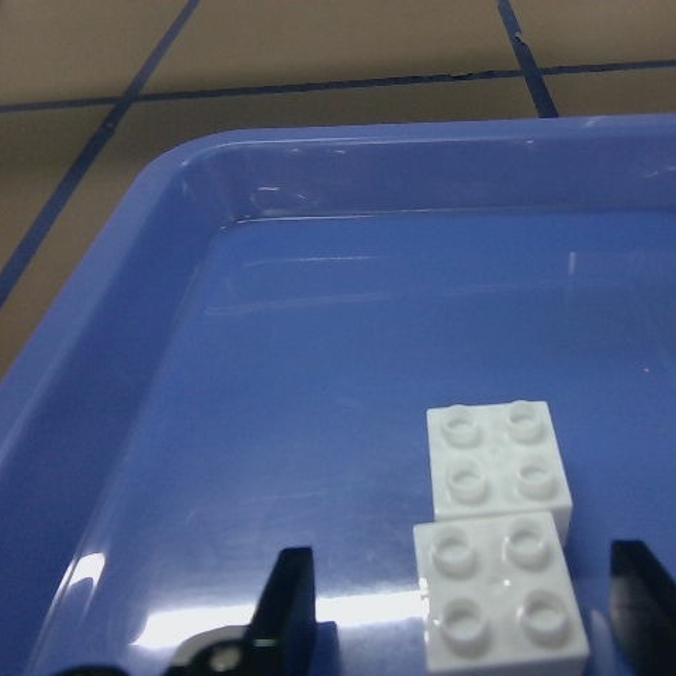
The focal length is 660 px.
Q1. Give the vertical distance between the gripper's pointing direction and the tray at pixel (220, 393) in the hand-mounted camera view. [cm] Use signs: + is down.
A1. -3.4

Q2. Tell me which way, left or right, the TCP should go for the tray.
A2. left

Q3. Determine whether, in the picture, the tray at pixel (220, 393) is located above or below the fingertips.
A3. above

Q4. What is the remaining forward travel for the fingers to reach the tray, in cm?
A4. 5.4

